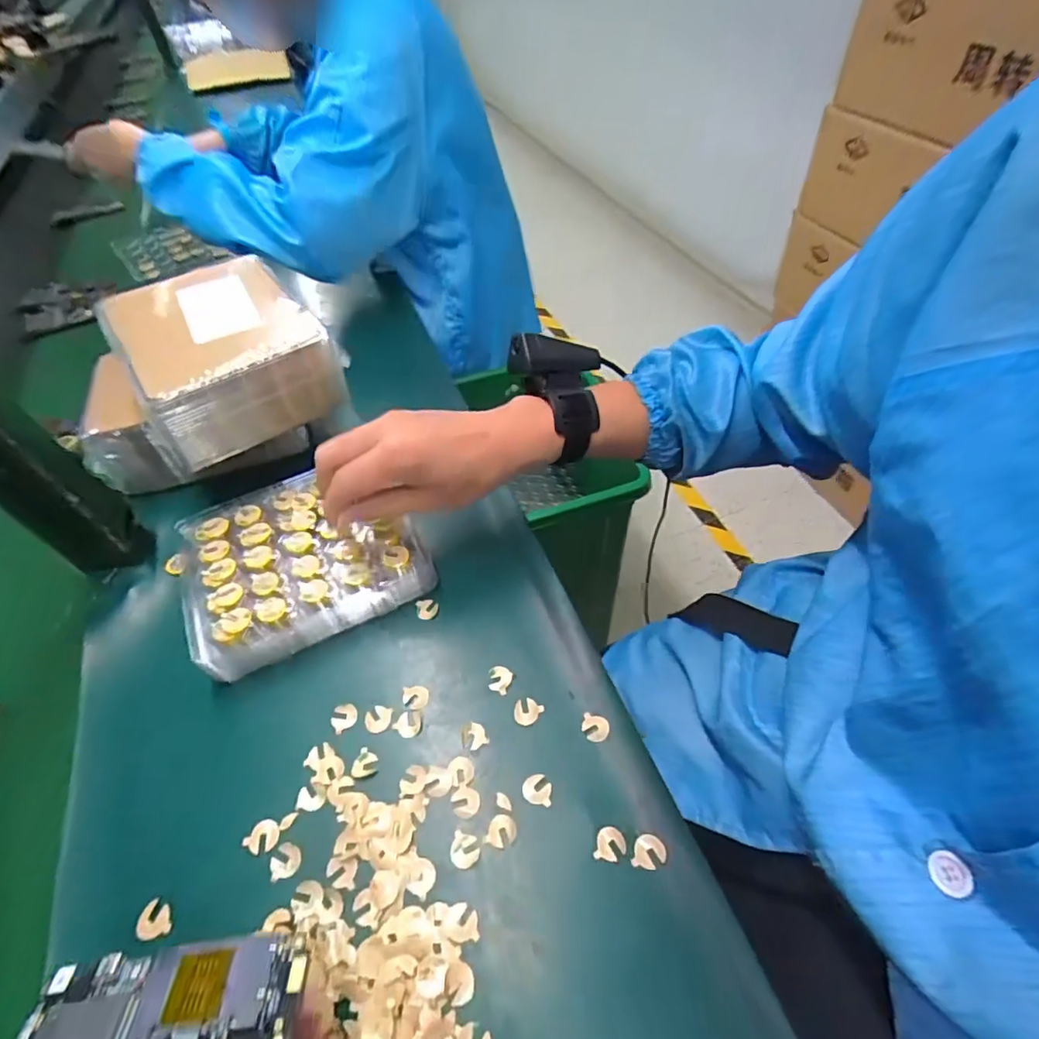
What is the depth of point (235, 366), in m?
0.42
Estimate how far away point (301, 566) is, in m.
0.43
